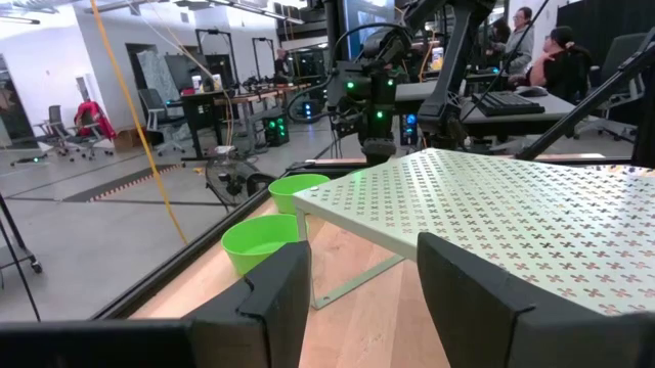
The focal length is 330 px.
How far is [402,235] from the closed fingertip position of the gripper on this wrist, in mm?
119

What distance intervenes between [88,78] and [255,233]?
6046 millimetres

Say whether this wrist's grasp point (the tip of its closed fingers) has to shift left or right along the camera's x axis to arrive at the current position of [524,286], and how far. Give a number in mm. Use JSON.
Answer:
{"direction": "right", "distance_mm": 29}

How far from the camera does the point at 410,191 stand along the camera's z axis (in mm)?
297

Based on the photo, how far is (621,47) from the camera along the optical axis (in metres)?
2.88

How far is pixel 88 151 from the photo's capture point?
5122 mm

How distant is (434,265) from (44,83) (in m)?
6.69

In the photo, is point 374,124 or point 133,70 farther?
point 133,70

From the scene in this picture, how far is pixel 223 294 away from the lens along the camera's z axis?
0.07m

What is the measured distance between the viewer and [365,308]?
352 mm

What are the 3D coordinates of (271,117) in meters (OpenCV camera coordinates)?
(-0.836, -1.006, 4.735)

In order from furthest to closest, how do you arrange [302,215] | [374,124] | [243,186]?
[243,186], [374,124], [302,215]

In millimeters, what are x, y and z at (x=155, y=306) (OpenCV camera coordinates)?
(-207, 141, 388)

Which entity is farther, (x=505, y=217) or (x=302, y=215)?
(x=302, y=215)

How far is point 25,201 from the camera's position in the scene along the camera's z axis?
3.58 meters

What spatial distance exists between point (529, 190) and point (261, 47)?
5.40m

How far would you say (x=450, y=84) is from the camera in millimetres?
678

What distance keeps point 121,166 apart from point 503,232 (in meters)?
5.47

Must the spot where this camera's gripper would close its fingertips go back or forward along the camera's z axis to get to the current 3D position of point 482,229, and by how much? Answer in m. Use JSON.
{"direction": "forward", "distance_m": 0.108}

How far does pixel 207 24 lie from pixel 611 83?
5.39 metres

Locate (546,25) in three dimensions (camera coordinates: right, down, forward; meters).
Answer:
(2.402, -1.809, 3.645)

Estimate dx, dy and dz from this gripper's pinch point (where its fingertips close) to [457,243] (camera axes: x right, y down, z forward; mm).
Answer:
(68, 16, 93)

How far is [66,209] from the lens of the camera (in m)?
3.23

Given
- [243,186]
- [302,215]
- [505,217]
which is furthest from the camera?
[243,186]

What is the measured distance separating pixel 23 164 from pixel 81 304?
17.569ft

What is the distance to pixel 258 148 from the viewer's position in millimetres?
4643

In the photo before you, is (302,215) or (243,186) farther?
(243,186)
